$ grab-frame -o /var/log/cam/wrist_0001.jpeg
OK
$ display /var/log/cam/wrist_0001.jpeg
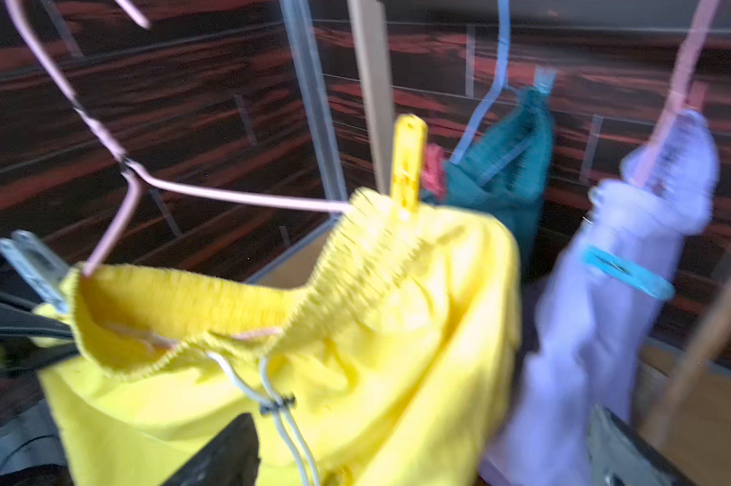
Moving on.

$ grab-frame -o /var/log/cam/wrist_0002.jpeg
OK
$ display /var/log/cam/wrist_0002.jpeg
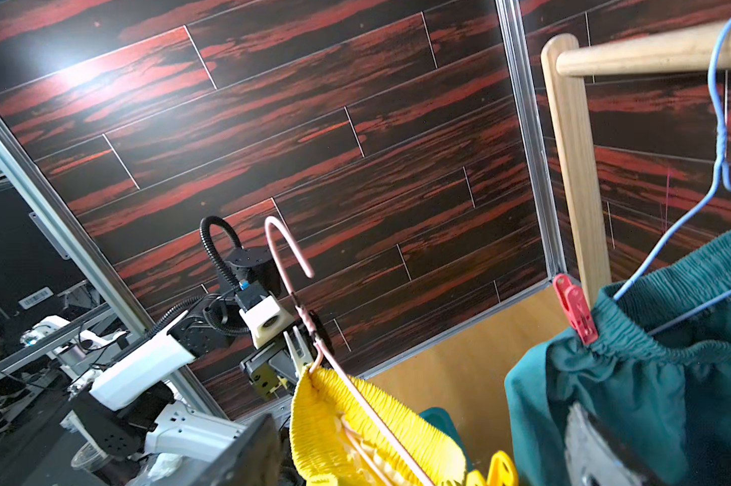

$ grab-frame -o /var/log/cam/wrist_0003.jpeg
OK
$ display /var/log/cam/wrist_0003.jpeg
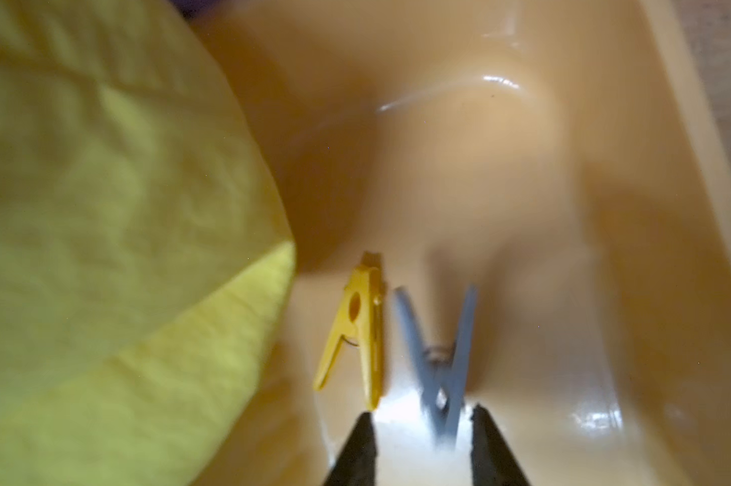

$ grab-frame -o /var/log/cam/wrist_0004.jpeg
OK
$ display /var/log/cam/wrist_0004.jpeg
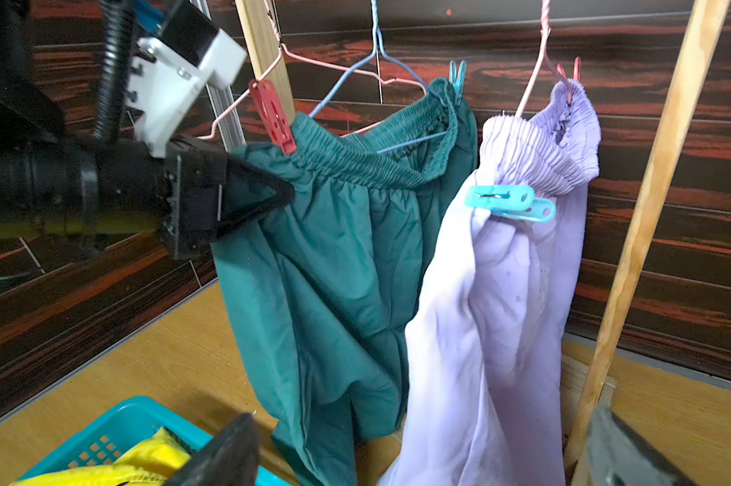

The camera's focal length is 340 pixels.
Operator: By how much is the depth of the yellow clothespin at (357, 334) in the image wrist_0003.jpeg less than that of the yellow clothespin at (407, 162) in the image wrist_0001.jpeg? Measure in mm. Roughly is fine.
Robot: 52mm.
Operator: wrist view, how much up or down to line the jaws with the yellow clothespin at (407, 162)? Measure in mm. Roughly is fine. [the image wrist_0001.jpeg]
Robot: Up: 38mm.
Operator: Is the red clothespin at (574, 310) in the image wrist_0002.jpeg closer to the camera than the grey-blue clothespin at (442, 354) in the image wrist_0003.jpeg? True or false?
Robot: False.
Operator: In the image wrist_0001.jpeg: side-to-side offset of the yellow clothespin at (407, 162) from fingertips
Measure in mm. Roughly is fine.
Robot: Left: 5mm.
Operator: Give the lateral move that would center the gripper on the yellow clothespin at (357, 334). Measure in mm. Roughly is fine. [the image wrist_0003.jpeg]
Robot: Left: 24mm.
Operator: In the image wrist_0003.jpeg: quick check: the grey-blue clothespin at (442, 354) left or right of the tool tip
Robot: Right.
